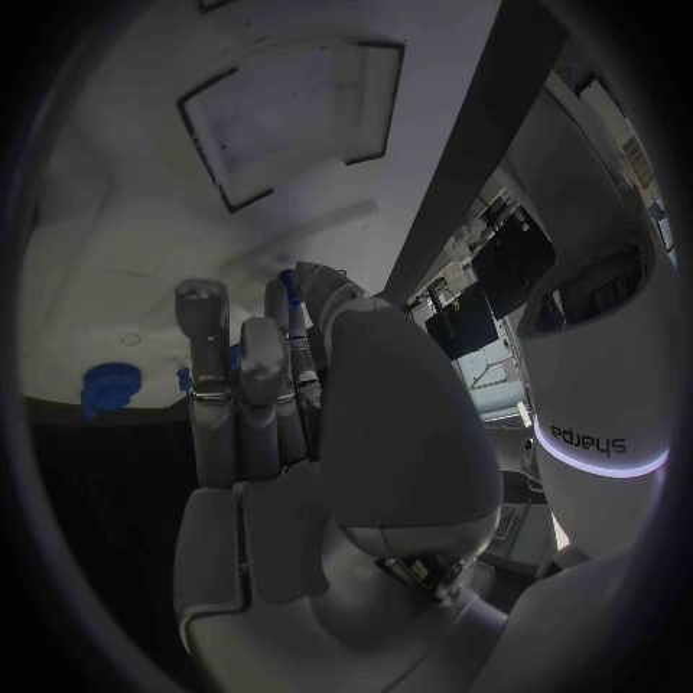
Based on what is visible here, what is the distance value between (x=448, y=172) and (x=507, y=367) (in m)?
3.322

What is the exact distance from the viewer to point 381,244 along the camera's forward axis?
0.549ft

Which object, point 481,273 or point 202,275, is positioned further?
point 481,273

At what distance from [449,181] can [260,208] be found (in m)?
0.149

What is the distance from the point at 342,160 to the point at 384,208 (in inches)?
2.81

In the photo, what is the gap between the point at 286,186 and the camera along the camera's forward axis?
0.257ft

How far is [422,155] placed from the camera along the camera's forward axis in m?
0.094

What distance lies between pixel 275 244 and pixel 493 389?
4142 millimetres

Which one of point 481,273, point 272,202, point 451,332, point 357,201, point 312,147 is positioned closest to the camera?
point 312,147

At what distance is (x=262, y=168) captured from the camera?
5.2cm

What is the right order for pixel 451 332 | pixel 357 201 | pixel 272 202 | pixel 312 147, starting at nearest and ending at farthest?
pixel 312 147, pixel 272 202, pixel 357 201, pixel 451 332

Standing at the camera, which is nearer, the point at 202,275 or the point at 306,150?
the point at 306,150

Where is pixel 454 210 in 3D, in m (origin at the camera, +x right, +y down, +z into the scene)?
(0.122, -0.117, 0.170)

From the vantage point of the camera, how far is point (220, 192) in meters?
0.050

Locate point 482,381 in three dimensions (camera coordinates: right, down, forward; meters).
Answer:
(2.669, 0.560, 3.069)

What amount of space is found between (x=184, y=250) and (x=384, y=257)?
0.571 feet

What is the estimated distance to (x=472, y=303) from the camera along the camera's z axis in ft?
3.762

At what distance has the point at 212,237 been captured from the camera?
7.7 cm

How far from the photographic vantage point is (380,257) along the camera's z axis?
0.608 feet

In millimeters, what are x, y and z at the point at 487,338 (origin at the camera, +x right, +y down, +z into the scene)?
(979, -34, 1087)

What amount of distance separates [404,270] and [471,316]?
121.8 cm

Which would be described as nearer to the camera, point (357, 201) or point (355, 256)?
point (357, 201)

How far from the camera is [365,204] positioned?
0.373 feet
